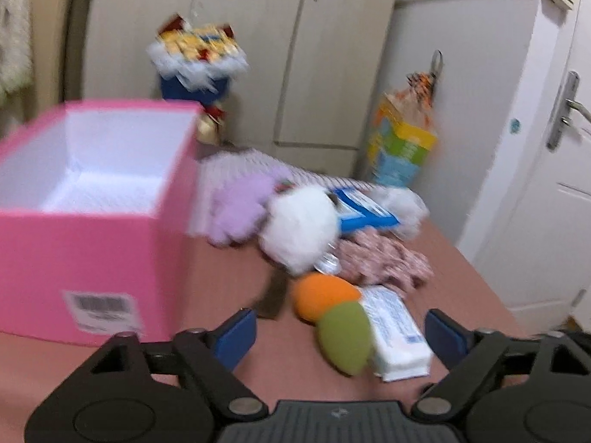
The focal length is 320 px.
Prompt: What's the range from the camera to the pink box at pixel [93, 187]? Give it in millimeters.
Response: 333 mm

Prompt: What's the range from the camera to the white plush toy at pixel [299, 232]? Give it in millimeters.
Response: 280 mm

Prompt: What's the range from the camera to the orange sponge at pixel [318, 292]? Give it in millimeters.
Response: 245 mm

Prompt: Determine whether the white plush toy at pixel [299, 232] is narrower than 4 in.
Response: yes

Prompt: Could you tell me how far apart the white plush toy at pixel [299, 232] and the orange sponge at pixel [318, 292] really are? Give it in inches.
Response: 2.4 in

